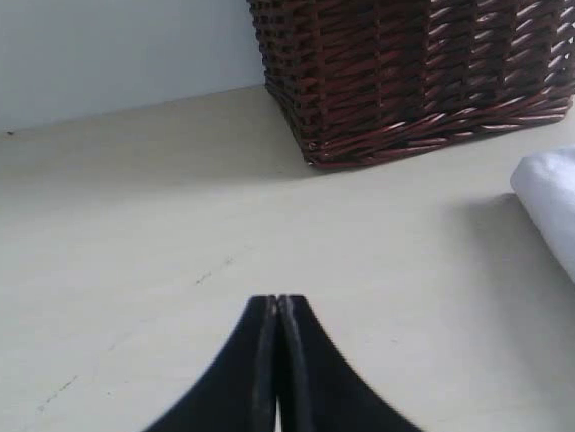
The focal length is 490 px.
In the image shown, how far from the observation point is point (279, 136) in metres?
0.548

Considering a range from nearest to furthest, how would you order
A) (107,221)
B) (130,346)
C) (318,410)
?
(318,410) < (130,346) < (107,221)

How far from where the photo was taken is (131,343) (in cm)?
34.1

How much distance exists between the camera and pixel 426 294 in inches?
13.56

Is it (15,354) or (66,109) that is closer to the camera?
(15,354)

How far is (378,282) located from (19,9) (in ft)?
1.640

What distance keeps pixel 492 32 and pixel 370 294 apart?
24.9cm

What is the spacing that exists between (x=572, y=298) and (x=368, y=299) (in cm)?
12.8

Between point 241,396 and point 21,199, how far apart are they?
50.7 cm

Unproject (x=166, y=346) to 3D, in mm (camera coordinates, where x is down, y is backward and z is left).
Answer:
(88, -336, 82)

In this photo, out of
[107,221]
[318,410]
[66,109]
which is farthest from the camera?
[66,109]

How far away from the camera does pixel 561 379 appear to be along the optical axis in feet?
0.937

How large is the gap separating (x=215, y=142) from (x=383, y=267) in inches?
10.52

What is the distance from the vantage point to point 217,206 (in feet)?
1.496

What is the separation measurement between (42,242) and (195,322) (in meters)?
0.189

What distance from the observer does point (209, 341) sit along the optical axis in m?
0.334

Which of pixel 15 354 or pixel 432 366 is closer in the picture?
pixel 432 366

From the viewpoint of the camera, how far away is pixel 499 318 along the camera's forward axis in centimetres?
32.3

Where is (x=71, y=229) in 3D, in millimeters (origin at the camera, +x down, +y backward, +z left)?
(12, -454, 199)

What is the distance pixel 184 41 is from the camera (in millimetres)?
606

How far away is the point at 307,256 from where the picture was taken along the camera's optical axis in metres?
0.388

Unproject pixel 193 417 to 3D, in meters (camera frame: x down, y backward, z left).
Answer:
(0.028, -0.070, 0.013)

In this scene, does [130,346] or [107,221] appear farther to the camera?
[107,221]
